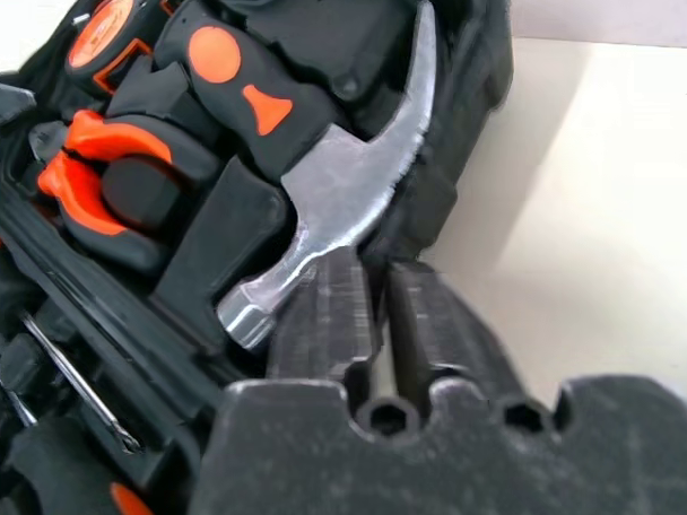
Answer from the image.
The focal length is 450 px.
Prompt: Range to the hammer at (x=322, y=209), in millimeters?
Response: 120 millimeters.

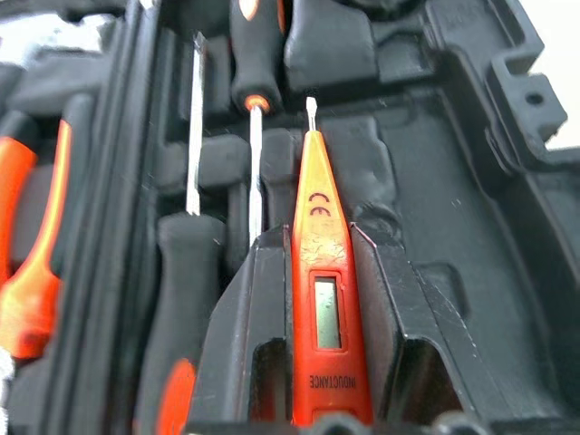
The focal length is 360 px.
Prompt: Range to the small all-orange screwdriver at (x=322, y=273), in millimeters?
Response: 87 millimeters.

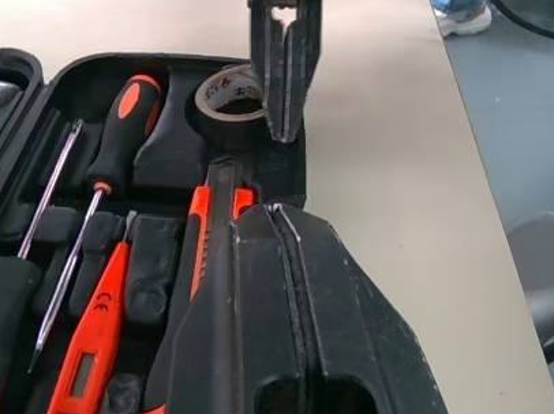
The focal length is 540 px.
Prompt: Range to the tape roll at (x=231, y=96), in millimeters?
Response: 292 millimeters.

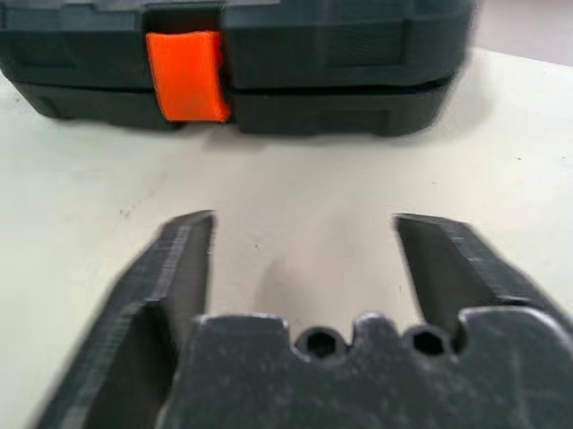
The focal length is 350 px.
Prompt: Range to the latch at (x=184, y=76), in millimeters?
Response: 145 millimeters.

